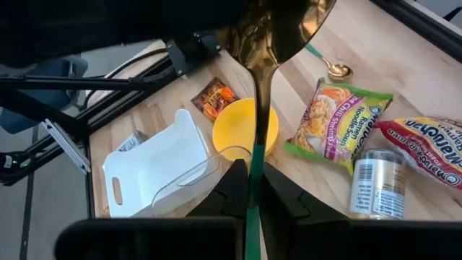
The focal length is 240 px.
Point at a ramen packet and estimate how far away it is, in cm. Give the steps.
Location: (345, 108)
Opposite edges: (318, 159), (356, 88)
Size in the image = √((356 - 318)² + (159 - 88)²) = 81 px
Physical size ≈ 13.1 cm
Depth = focal length · physical size / size in the image = 240 · 13.1 / 81 = 38.8 cm
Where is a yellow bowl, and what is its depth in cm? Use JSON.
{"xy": [233, 133], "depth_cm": 43.8}
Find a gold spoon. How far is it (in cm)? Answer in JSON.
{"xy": [279, 24], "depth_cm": 6.8}
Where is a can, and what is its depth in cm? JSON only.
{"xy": [379, 180], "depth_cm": 29.0}
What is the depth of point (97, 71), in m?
2.179
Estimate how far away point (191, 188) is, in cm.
38.4
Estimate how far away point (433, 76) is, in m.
0.371
